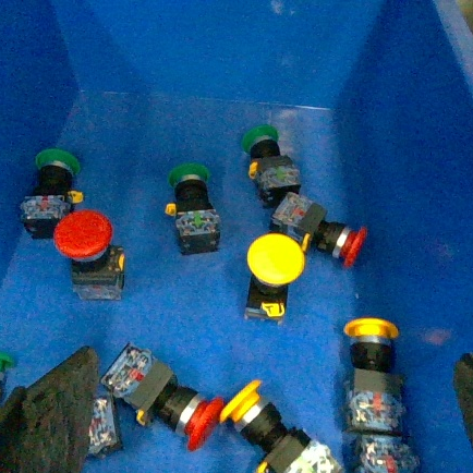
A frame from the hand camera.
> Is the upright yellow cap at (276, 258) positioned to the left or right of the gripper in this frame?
right
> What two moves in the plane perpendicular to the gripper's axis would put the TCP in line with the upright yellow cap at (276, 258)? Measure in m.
0.022 meters right, 0.078 meters down
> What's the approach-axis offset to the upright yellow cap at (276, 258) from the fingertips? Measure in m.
around 0.190 meters
